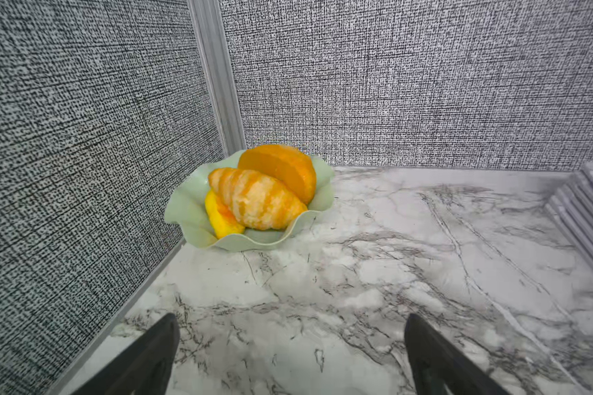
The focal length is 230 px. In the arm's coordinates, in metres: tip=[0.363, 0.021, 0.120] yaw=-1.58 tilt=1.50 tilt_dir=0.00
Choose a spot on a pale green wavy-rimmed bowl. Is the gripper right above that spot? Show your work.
Pale green wavy-rimmed bowl: pixel (185, 212)
Where the gripper would land: below the picture
Offset right in the picture ≈ -0.121 m
Offset up in the picture ≈ 0.164 m
Picture right, in the arm's axes = (cos(yaw), sin(yaw)) = (cos(-1.58), sin(-1.58)) = (-0.009, -1.000)
Picture up, in the arm's axes = (-sin(yaw), cos(yaw)) = (1.000, -0.009)
Move = offset right * picture right + offset up * picture up = -0.121 * (-0.009, -1.000) + 0.164 * (1.000, -0.009) = (0.165, 0.120) m
Goal = tip + move = (0.363, 0.021) + (0.165, 0.120) = (0.528, 0.141) m
Length of the move = sqrt(0.165^2 + 0.120^2) = 0.204 m
Lined up (within 0.02 m)? 0.204 >= 0.02, so no
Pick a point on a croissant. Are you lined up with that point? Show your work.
Croissant: pixel (264, 207)
Where the gripper would land: below the picture
Offset right in the picture ≈ -0.026 m
Offset up in the picture ≈ 0.160 m
Picture right, in the arm's axes = (cos(yaw), sin(yaw)) = (cos(-1.58), sin(-1.58)) = (-0.009, -1.000)
Picture up, in the arm's axes = (-sin(yaw), cos(yaw)) = (1.000, -0.009)
Move = offset right * picture right + offset up * picture up = -0.026 * (-0.009, -1.000) + 0.160 * (1.000, -0.009) = (0.160, 0.025) m
Goal = tip + move = (0.363, 0.021) + (0.160, 0.025) = (0.523, 0.046) m
Length of the move = sqrt(0.160^2 + 0.025^2) = 0.162 m
Lined up (within 0.02 m)? 0.162 >= 0.02, so no
